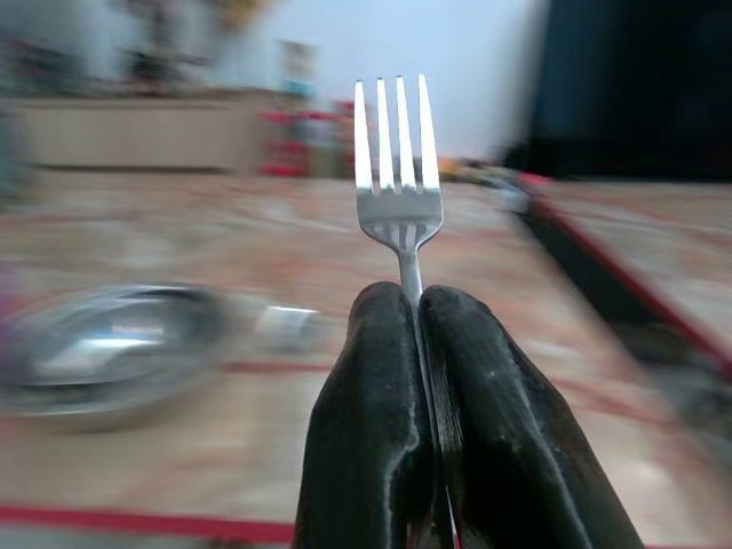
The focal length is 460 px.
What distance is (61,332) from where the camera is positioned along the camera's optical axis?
329mm

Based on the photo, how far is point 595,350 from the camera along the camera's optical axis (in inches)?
15.57

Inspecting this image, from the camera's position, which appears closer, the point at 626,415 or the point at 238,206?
the point at 626,415

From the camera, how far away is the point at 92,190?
903 mm

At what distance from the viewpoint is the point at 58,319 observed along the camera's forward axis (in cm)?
33.3

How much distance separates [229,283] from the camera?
492mm

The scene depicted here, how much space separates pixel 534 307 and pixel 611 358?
0.312 ft

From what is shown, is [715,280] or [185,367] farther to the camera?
[715,280]

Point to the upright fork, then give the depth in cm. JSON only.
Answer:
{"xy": [399, 208], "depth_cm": 12.5}

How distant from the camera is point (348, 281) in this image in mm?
503

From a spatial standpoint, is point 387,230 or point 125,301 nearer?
point 387,230

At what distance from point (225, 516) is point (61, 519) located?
8.5cm

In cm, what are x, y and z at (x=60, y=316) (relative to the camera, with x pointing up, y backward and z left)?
(-3.4, -33.6, 22.3)

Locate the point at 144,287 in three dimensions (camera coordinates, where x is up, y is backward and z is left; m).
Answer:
(-0.015, -0.375, 0.180)

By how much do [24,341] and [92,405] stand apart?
0.263 feet

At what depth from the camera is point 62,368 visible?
30.6 cm

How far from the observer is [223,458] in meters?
0.274

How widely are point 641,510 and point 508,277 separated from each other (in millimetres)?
306
